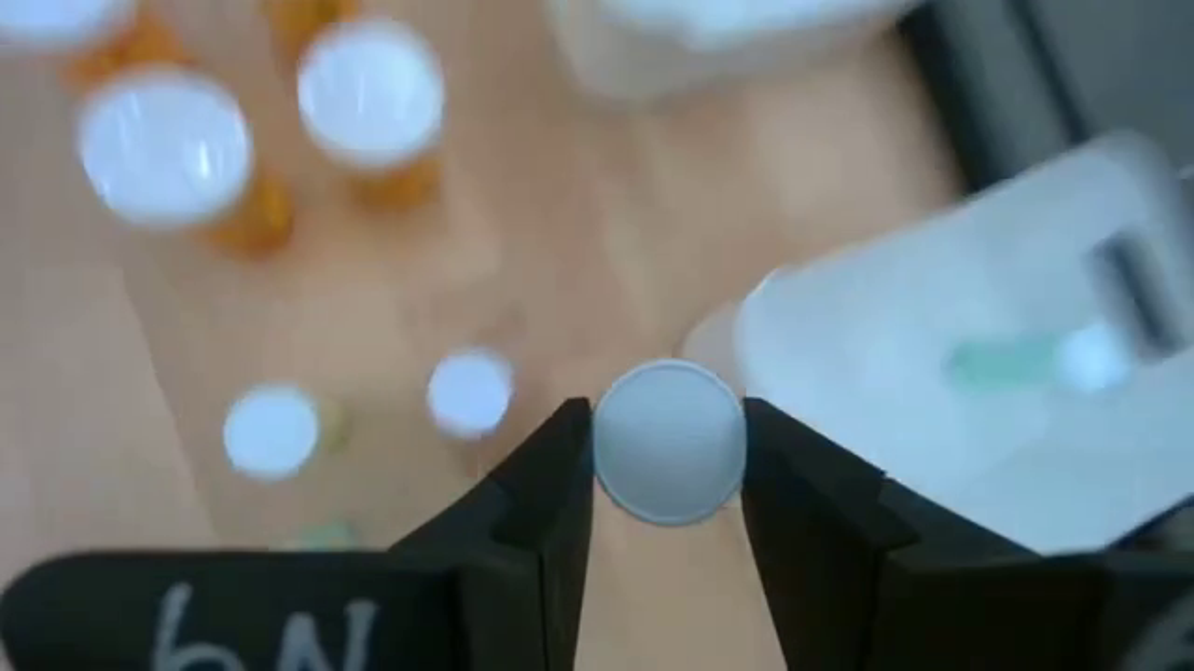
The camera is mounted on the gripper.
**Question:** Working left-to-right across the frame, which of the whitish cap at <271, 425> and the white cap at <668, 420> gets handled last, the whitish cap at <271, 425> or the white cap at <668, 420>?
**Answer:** the white cap

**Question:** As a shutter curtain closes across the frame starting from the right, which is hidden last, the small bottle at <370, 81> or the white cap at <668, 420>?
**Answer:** the small bottle

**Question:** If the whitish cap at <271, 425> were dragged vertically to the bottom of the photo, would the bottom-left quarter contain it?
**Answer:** yes

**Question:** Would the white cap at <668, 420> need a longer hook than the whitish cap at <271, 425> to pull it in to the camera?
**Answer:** no

